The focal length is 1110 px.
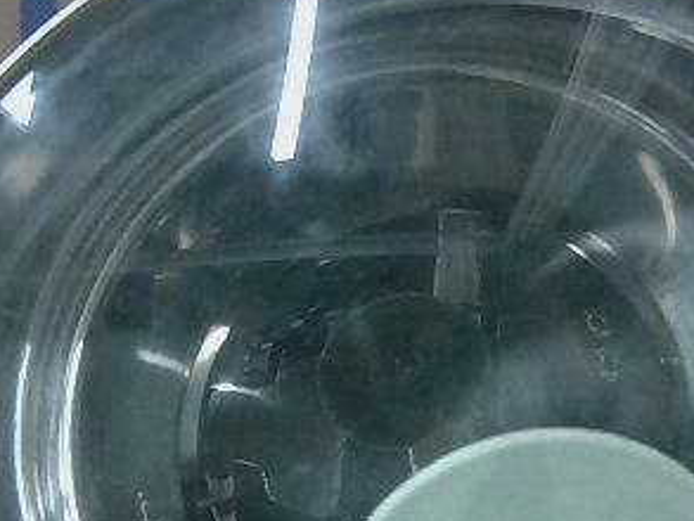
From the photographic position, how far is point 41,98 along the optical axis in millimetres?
178

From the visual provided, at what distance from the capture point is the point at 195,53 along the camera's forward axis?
186mm

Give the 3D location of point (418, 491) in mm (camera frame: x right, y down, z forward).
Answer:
(10, 33, 156)

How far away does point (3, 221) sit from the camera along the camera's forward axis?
0.618ft

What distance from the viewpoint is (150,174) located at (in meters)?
0.206

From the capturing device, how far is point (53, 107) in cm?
18.1

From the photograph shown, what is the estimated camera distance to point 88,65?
0.585 feet

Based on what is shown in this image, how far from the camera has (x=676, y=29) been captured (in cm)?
19.3

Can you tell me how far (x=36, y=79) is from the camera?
6.91 inches

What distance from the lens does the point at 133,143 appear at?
0.196m
